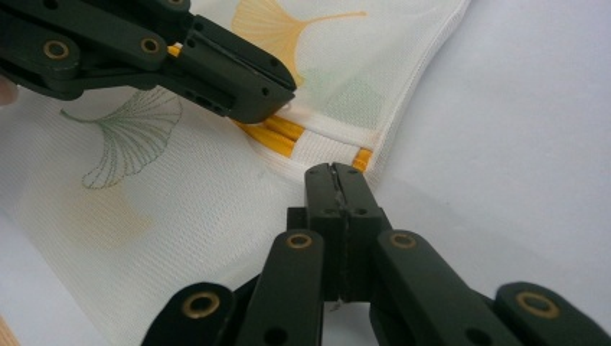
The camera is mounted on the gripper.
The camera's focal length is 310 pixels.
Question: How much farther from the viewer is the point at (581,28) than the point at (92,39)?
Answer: About 0.041m.

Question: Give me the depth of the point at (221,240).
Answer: 0.117m or so.

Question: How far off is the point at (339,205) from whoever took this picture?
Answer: Looks like 0.069m.

